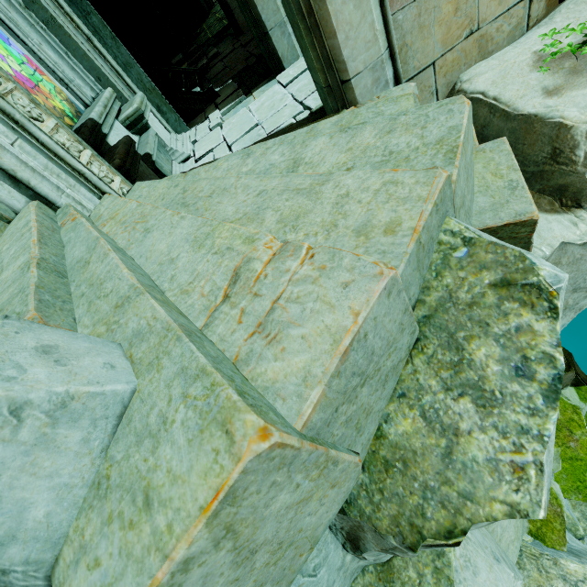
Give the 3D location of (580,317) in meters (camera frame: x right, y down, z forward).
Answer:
(12.50, 1.06, 12.80)

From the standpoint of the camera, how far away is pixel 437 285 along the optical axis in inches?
57.9

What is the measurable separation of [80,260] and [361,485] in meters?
2.13

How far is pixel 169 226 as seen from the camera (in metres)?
2.15

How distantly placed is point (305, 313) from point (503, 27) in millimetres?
4296

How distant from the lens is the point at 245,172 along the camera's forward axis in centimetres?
270

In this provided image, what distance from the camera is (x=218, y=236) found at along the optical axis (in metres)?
1.73

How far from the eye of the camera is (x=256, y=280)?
1362mm

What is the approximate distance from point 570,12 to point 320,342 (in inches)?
178

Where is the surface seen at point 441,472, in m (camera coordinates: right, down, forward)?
(0.63, 0.76, 1.25)

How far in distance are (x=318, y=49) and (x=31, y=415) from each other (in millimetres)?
3678

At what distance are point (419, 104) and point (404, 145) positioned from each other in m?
1.08

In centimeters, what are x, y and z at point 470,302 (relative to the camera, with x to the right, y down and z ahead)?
(83, 4, 137)

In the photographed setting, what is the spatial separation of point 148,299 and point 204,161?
5308mm

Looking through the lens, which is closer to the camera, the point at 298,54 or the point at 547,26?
the point at 547,26

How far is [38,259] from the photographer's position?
1773mm

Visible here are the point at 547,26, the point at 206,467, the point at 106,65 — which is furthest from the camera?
the point at 106,65

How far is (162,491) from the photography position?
2.43 feet

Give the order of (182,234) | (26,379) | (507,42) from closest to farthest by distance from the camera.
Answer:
(26,379)
(182,234)
(507,42)

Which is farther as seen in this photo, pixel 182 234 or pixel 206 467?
pixel 182 234

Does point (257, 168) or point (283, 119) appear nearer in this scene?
point (257, 168)

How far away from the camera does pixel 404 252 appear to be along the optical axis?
1.29m

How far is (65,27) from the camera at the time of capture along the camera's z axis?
5242 millimetres
